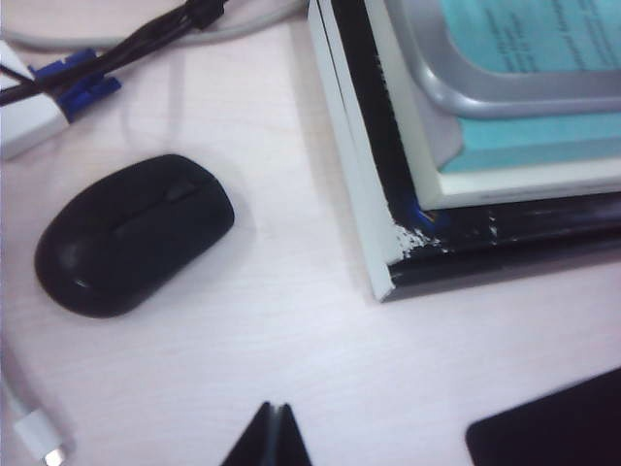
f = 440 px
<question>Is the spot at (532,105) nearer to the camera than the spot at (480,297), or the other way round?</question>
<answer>the spot at (532,105)</answer>
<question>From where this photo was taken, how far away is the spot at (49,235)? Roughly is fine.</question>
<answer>21 cm</answer>
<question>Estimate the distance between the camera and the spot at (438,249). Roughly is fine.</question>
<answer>23 cm</answer>
